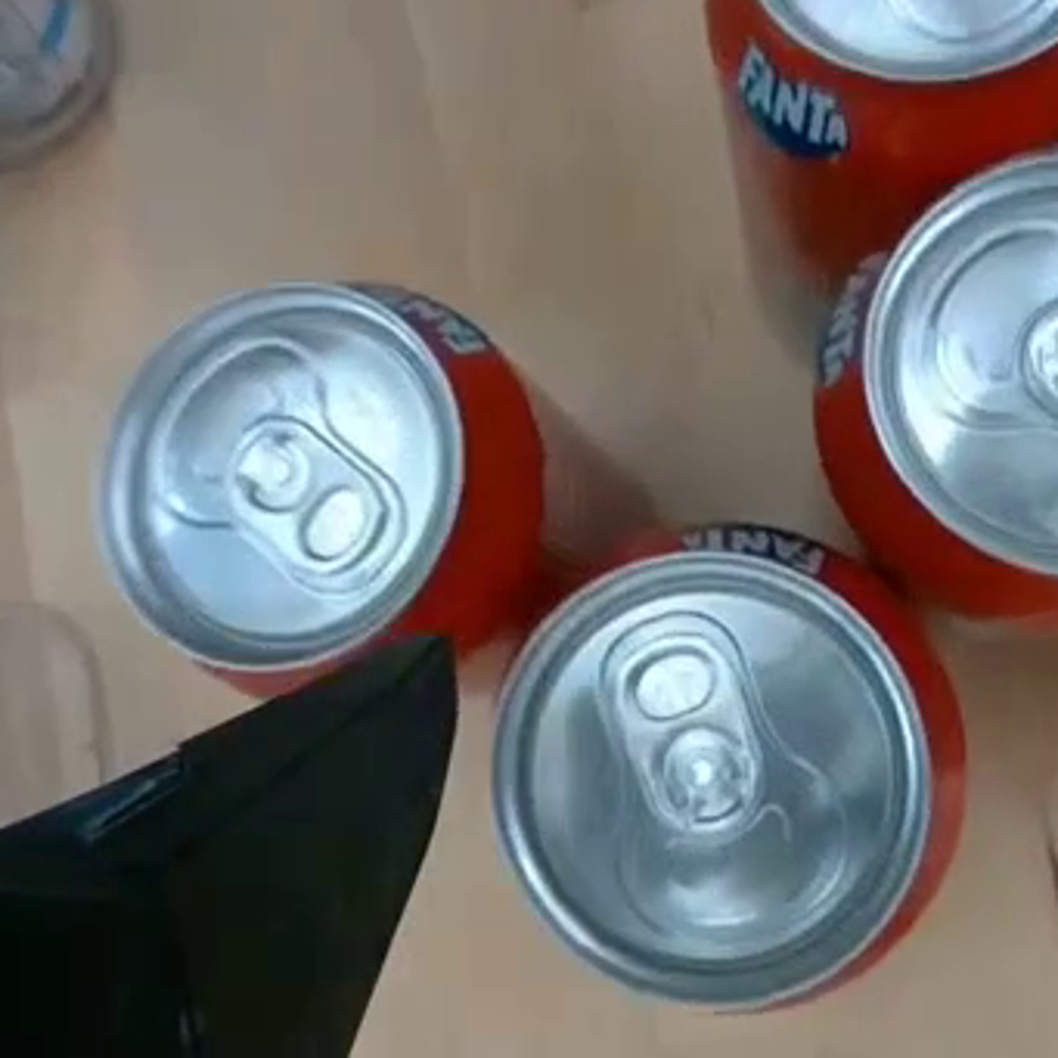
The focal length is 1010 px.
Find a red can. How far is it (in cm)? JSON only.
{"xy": [358, 497], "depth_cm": 13.4}
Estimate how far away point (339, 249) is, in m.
0.275
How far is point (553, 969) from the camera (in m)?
0.240
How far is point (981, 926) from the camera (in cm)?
22.8
